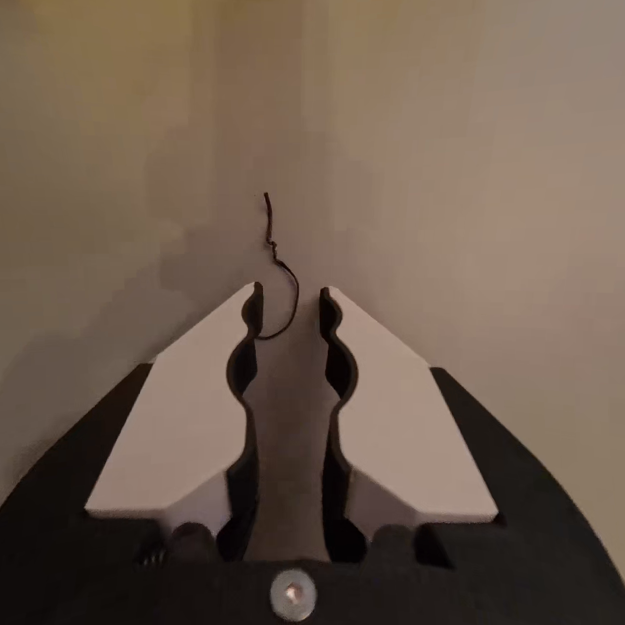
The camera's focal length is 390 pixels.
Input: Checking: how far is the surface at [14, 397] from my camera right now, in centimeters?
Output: Approximately 14.7cm.
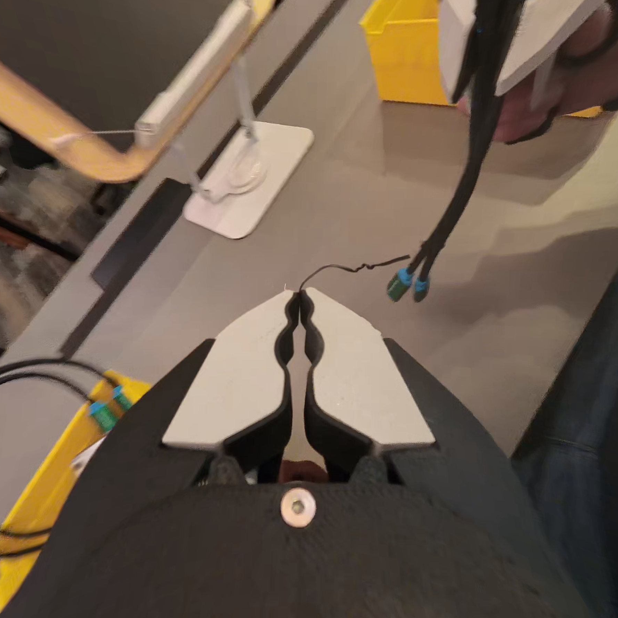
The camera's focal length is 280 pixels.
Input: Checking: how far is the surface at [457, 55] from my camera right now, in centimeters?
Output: Approximately 11.7cm.
